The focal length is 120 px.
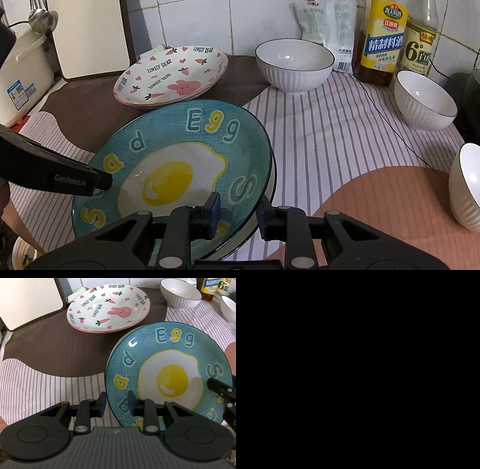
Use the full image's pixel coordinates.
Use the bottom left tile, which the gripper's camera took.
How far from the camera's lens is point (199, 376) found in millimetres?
169

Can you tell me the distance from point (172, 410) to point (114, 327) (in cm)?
22.0

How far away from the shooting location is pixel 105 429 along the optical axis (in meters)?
0.063

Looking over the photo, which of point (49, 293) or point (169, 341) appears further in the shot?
point (49, 293)

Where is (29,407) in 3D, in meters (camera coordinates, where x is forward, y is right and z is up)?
(0.213, -0.199, -0.081)

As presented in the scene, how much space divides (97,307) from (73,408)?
28.7 cm

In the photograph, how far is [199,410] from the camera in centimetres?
15.2

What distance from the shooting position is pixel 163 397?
0.595ft

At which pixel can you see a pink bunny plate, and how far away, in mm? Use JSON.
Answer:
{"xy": [109, 309], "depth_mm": 280}

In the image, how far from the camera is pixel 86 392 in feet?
0.707

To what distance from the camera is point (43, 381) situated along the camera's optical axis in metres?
0.235

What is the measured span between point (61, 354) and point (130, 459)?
272 millimetres

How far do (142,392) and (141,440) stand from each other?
13.7cm

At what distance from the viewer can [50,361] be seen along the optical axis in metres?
0.259

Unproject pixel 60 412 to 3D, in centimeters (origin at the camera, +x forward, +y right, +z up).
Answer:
(7.6, -4.1, -2.9)

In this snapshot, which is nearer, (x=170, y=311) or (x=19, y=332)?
(x=170, y=311)

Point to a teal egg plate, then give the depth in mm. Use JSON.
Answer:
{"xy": [167, 365], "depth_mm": 194}

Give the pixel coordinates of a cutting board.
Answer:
[23,294]

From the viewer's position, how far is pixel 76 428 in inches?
2.45

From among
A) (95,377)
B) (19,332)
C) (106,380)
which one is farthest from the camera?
(19,332)
